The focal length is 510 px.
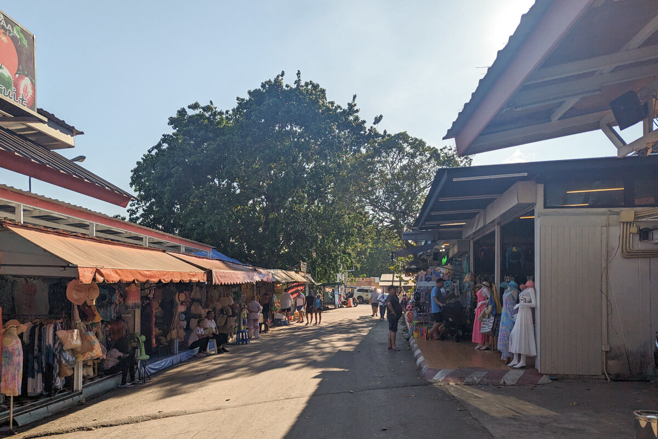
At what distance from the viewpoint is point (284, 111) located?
82.4 feet

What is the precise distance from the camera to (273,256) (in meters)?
26.4

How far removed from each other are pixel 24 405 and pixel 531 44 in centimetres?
751

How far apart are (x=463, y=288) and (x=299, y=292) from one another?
481 inches

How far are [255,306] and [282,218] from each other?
28.1 feet

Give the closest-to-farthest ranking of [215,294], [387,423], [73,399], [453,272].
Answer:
[387,423]
[73,399]
[215,294]
[453,272]

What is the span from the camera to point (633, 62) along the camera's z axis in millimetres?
4910

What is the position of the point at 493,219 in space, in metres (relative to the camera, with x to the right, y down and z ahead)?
(3.93, -0.01, 12.15)

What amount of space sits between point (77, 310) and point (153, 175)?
19913 mm

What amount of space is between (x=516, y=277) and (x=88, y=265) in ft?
34.5

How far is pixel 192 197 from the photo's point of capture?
2578 cm

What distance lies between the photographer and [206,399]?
7949mm

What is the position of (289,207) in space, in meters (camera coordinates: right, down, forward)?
(-1.98, -0.59, 25.44)

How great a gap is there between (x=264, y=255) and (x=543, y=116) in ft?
71.9

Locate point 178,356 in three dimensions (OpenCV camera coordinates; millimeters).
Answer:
(-3560, 3236, 12055)

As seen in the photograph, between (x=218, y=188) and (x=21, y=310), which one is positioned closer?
(x=21, y=310)

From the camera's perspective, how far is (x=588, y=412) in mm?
6496

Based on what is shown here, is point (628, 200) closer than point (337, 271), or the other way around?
point (628, 200)

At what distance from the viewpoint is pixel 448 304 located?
14.8 meters

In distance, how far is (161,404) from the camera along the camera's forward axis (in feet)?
25.2

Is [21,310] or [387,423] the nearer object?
[387,423]

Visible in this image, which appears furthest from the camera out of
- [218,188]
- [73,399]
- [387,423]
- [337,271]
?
[337,271]

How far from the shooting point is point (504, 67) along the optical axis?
14.4 feet
